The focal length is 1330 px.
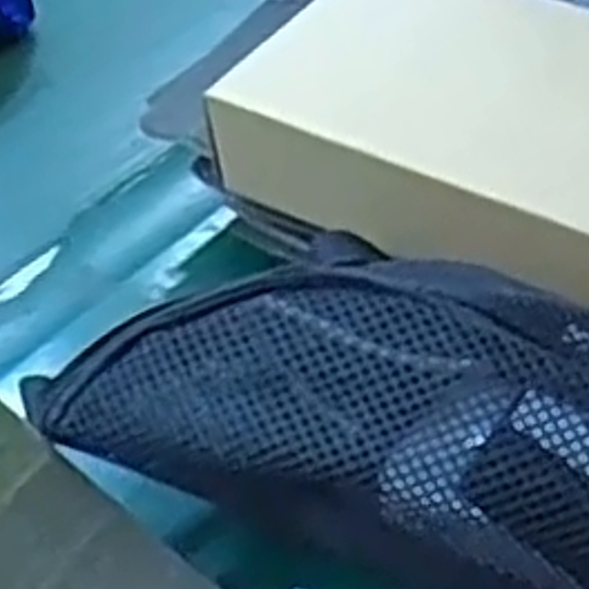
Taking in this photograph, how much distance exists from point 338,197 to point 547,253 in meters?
0.095

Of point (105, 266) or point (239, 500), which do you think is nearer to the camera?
point (239, 500)

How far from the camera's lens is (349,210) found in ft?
1.746

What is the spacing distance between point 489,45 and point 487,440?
18.4 cm

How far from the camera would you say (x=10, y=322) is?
602 mm

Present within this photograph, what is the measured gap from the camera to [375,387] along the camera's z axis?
1.430 feet

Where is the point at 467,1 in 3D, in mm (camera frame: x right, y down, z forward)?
(71, -121, 541)

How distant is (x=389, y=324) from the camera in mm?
430

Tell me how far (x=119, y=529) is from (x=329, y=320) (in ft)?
0.328

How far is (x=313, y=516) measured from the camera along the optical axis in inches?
17.54

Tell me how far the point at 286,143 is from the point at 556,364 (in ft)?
0.545

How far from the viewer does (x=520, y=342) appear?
41.8 centimetres

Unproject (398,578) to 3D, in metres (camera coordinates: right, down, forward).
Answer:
(0.034, 0.093, 0.438)

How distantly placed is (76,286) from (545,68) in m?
0.238

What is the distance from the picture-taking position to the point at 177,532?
1.495ft

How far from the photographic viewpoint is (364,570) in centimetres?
44.3

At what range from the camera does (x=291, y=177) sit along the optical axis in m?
0.543

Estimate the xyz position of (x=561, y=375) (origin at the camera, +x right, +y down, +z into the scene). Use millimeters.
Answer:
(84, 26, 415)

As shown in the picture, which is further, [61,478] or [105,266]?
[105,266]

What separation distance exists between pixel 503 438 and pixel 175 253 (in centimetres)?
25.2
